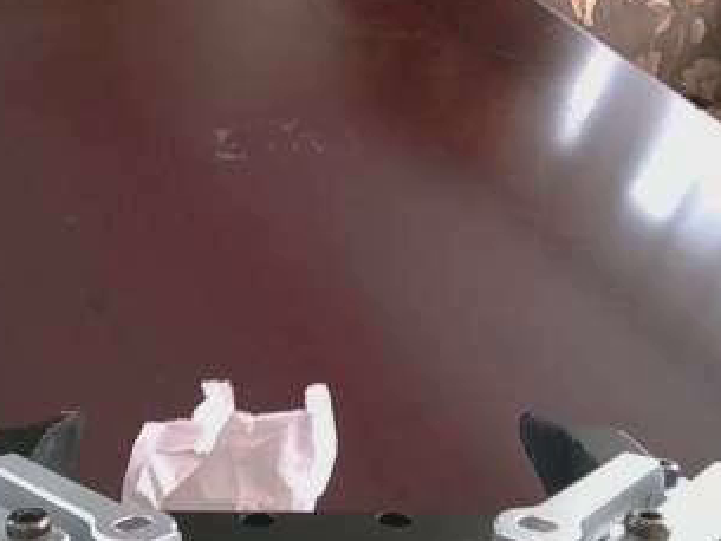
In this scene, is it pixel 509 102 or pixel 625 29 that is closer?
pixel 509 102

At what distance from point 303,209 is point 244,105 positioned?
69 mm

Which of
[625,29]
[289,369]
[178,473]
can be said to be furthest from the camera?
[625,29]

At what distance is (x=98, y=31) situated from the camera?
399 mm

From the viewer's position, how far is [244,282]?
29.8 centimetres

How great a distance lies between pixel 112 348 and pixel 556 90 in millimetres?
269

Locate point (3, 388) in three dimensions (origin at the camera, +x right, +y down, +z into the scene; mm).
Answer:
(-97, 32, 244)

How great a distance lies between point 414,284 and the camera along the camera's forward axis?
1.039ft

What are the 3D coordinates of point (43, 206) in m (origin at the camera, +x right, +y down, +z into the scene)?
(-0.107, -0.021, 0.303)

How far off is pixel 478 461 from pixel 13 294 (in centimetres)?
14.4

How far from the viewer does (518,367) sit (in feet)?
0.977

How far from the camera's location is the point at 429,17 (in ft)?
1.582

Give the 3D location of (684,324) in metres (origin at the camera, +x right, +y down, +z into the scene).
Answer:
(0.111, 0.018, 0.334)

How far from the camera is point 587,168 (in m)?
0.399

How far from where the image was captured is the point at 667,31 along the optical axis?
4.346ft

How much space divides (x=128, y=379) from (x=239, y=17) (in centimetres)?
23.7

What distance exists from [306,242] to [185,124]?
3.09 inches

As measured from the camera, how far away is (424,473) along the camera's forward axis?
25.8cm

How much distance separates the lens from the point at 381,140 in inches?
14.99

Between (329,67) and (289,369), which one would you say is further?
(329,67)

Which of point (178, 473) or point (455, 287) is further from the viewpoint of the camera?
point (455, 287)

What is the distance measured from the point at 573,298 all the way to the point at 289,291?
0.101 metres

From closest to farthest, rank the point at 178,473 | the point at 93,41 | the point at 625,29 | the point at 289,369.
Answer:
the point at 178,473 < the point at 289,369 < the point at 93,41 < the point at 625,29
